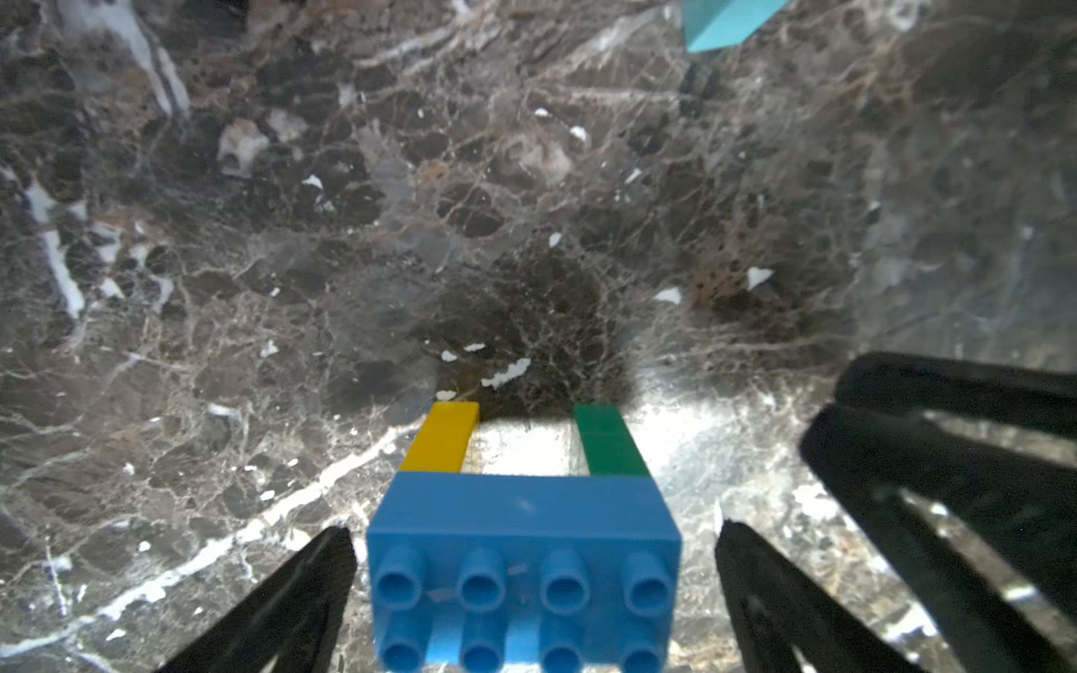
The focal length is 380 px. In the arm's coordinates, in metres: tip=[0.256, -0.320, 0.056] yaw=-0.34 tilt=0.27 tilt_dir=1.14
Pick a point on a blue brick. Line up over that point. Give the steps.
Blue brick: at (525, 512)
Spot straight below the gripper: (529, 540)
Gap right in the image ≈ -0.001 m
Gap up in the image ≈ 0.017 m
Image right, in the arm's axes = (cos(yaw), sin(yaw)) = (cos(-0.34), sin(-0.34)) = (0.943, -0.333)
Image up, in the arm's axes = (-sin(yaw), cos(yaw)) = (0.333, 0.943)
Move = gap right · image right + gap up · image up = -0.001 · (0.943, -0.333) + 0.017 · (0.333, 0.943) = (0.005, 0.016) m
Target = tip + move = (0.256, -0.320) + (0.005, 0.016) = (0.261, -0.304) m
Length of the move = √(0.005² + 0.016²) = 0.017 m
Lined up before moving (within 0.02 m)? 0.017 < 0.02, so yes
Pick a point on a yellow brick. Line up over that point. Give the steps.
Yellow brick: at (439, 436)
Spot straight below the gripper: (529, 540)
Gap right in the image ≈ -0.026 m
Gap up in the image ≈ 0.019 m
Image right, in the arm's axes = (cos(yaw), sin(yaw)) = (cos(-0.34), sin(-0.34)) = (0.943, -0.333)
Image up, in the arm's axes = (-sin(yaw), cos(yaw)) = (0.333, 0.943)
Move = gap right · image right + gap up · image up = -0.026 · (0.943, -0.333) + 0.019 · (0.333, 0.943) = (-0.018, 0.027) m
Target = tip + move = (0.256, -0.320) + (-0.018, 0.027) = (0.238, -0.293) m
Length of the move = √((-0.018)² + 0.027²) = 0.032 m
Lined up before moving (within 0.02 m)? 0.032 ≥ 0.02, so no
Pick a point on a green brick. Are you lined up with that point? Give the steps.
Green brick: at (612, 443)
Spot straight below the gripper: (529, 540)
Gap right in the image ≈ 0.024 m
Gap up in the image ≈ 0.017 m
Image right, in the arm's axes = (cos(yaw), sin(yaw)) = (cos(-0.34), sin(-0.34)) = (0.943, -0.333)
Image up, in the arm's axes = (-sin(yaw), cos(yaw)) = (0.333, 0.943)
Move = gap right · image right + gap up · image up = 0.024 · (0.943, -0.333) + 0.017 · (0.333, 0.943) = (0.028, 0.008) m
Target = tip + move = (0.256, -0.320) + (0.028, 0.008) = (0.284, -0.312) m
Length of the move = √(0.028² + 0.008²) = 0.029 m
Lined up (within 0.02 m)? 0.029 ≥ 0.02, so no
